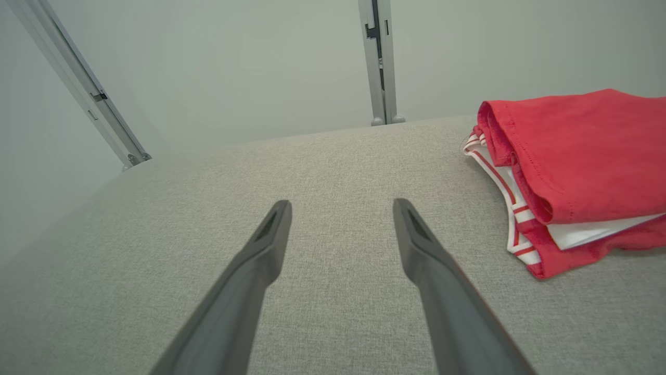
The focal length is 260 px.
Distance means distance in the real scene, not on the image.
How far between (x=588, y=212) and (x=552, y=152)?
61mm

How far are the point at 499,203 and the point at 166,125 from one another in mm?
1148

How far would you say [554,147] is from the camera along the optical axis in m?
0.21

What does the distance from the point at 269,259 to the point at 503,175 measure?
24.2cm

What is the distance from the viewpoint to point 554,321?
0.17 metres

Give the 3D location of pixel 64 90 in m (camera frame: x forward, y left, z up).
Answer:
(0.798, 0.878, 0.317)

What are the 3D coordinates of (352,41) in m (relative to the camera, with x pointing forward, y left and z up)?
(0.727, -0.060, 0.413)

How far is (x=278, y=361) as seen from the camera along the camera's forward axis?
190 millimetres

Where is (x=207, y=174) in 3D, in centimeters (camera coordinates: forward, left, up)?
(44.0, 21.2, 2.0)

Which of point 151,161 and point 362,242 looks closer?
point 362,242

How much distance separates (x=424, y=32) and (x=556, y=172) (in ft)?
2.07

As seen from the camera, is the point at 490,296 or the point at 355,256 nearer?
the point at 490,296

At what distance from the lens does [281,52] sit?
778mm

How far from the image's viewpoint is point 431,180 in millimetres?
297

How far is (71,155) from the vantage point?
79.8 centimetres

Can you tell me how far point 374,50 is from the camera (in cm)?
73.1

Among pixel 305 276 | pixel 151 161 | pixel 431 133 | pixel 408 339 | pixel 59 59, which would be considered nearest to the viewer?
pixel 408 339

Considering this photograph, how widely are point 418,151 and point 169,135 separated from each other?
1046mm

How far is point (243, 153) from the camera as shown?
1.605 feet

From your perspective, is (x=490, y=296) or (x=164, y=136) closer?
(x=490, y=296)

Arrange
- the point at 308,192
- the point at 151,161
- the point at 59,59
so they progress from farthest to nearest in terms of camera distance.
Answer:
the point at 59,59 → the point at 151,161 → the point at 308,192

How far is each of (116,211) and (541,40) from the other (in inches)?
39.73

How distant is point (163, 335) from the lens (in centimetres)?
22.6
